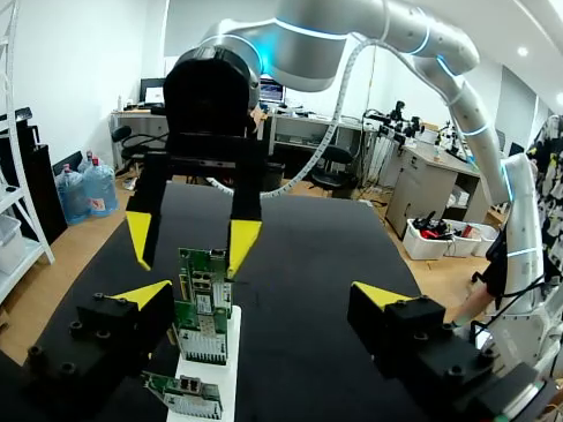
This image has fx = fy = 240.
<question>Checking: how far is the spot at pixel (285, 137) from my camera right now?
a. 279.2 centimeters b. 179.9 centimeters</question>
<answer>a. 279.2 centimeters</answer>
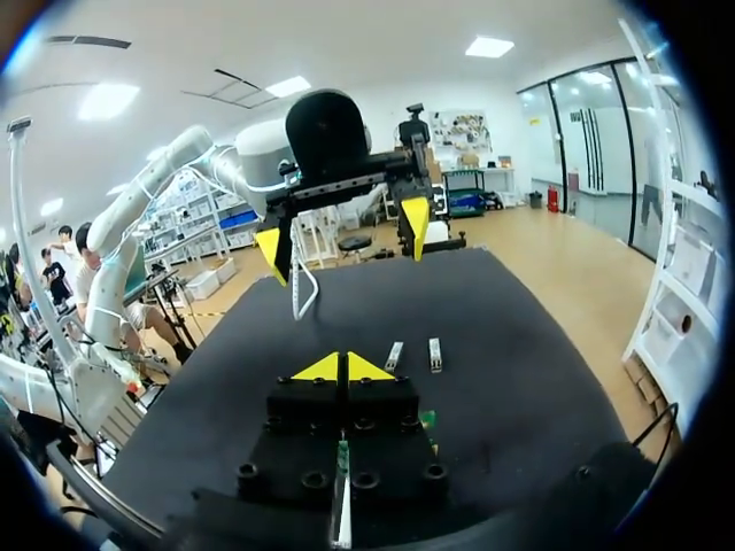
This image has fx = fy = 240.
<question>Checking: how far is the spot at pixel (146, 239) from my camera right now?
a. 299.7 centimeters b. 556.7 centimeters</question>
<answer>a. 299.7 centimeters</answer>
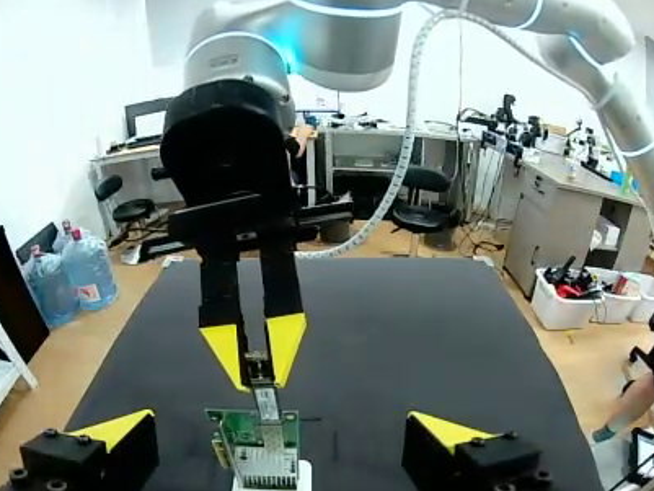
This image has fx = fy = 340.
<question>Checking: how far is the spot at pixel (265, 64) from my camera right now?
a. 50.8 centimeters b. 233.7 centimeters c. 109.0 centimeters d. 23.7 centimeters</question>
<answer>d. 23.7 centimeters</answer>
